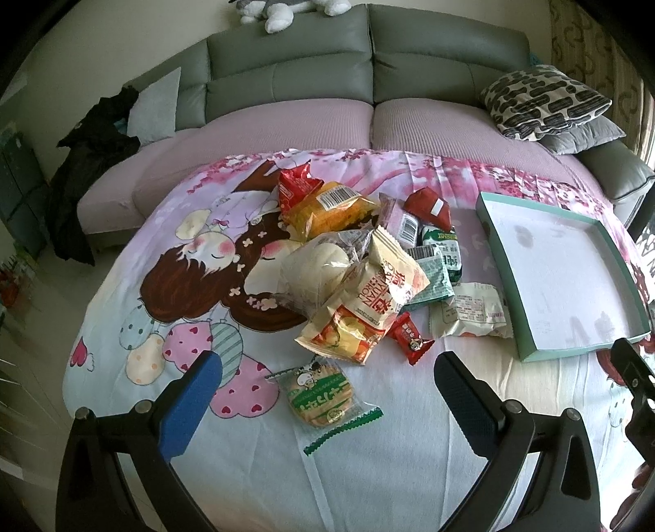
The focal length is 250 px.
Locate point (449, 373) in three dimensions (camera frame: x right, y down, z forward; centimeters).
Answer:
(5.1, 3.8, 9.1)

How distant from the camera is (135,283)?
0.276 meters

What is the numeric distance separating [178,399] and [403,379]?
0.556 ft

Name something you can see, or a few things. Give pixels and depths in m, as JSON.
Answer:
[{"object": "green biscuit packet", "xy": [323, 399], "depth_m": 0.169}, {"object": "shallow teal tray", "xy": [528, 352], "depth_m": 0.161}, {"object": "small red candy packet", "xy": [412, 337], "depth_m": 0.195}, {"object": "white packet", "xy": [470, 314], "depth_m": 0.196}]

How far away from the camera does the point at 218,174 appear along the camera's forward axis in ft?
1.406

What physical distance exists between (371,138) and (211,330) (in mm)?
576

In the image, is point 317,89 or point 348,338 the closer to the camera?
point 348,338

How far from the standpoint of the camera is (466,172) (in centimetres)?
35.2

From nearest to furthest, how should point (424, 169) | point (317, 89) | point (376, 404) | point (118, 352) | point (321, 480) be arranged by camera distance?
point (321, 480) → point (376, 404) → point (118, 352) → point (424, 169) → point (317, 89)

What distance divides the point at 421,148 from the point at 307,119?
356 mm

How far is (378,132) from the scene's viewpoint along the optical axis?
0.556 meters

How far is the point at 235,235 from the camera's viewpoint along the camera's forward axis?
310mm

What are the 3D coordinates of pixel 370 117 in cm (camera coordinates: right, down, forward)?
(14.8, -55.0, 70.5)

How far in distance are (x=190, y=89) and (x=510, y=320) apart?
1437 mm

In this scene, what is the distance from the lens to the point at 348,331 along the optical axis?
178 mm

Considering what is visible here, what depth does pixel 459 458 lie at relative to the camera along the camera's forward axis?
138 mm

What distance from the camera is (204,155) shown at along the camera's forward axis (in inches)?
22.41

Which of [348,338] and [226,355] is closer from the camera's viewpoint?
[348,338]
